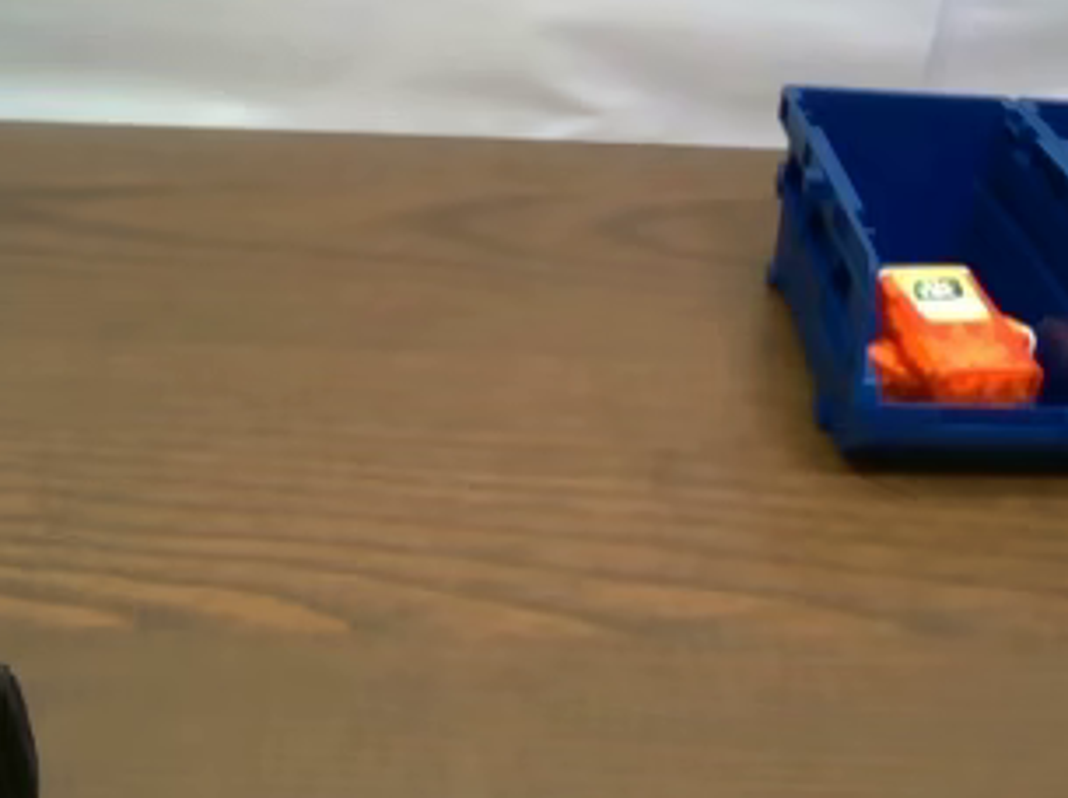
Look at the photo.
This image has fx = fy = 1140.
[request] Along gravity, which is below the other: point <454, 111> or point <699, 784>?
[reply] point <699, 784>
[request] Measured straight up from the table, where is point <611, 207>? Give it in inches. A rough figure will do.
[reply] around 0 inches
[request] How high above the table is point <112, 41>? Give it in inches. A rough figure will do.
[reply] around 2 inches
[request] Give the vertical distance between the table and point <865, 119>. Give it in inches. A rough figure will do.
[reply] around 3 inches
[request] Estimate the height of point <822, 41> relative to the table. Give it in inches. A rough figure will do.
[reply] around 3 inches
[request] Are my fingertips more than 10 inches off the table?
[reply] no
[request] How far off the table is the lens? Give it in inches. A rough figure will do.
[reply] around 10 inches
